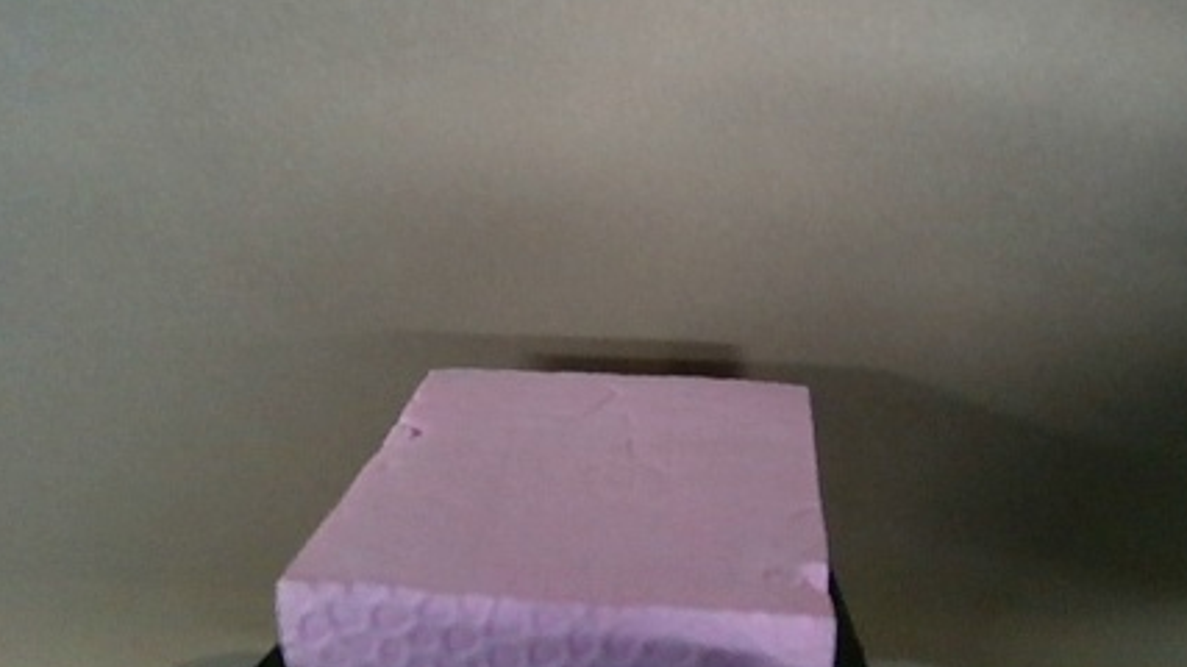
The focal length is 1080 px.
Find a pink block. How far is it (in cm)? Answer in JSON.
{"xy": [560, 623], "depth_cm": 11.0}
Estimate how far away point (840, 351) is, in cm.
19.1
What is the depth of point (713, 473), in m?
0.14
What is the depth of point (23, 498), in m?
0.20
